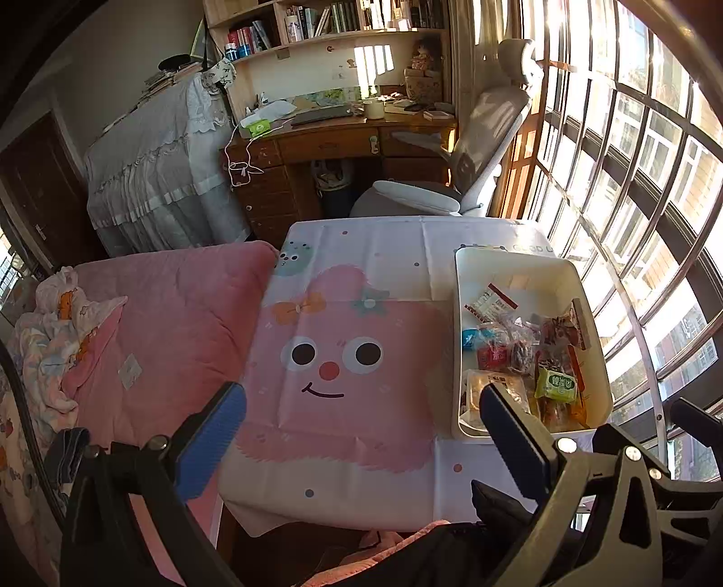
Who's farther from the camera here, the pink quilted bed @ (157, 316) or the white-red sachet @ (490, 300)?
the pink quilted bed
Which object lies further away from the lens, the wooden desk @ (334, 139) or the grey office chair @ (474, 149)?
the wooden desk
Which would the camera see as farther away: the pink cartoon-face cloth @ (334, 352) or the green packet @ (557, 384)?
the pink cartoon-face cloth
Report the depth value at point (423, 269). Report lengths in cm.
56 cm
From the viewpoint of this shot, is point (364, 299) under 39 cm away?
no
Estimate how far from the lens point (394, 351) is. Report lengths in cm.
46 cm
